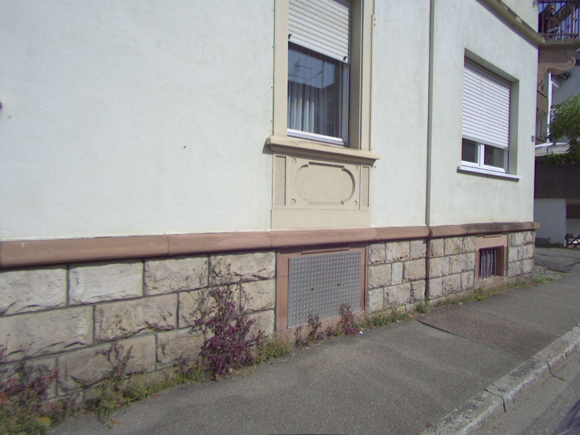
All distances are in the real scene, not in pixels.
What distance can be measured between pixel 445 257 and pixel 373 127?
84.0 inches

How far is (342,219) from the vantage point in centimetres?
389

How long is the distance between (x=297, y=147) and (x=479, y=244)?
3.82 meters

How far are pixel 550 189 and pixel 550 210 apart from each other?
2.60 ft

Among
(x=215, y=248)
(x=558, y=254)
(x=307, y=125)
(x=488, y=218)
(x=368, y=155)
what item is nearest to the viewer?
(x=215, y=248)

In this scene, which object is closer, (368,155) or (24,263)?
(24,263)

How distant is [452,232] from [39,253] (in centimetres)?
466

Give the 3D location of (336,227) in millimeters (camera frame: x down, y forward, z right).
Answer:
(101, 3817, 496)

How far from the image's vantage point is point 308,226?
3604 millimetres

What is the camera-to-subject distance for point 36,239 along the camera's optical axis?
230cm

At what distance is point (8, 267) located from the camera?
221 centimetres

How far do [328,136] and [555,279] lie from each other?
21.3 feet

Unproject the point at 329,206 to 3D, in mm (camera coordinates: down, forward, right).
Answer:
(-109, 3785, 418)

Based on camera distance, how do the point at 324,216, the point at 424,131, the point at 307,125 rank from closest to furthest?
the point at 324,216 < the point at 307,125 < the point at 424,131

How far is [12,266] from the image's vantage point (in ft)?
7.28

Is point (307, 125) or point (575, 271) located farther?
point (575, 271)

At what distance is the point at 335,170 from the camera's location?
3.85 meters

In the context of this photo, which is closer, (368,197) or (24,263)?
(24,263)

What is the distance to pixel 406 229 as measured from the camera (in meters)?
4.41

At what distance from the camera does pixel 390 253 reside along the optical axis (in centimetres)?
428

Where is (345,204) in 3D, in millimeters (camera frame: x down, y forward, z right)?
(-133, 3915, 615)

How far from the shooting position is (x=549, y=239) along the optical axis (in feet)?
46.3

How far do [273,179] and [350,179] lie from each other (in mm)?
1046
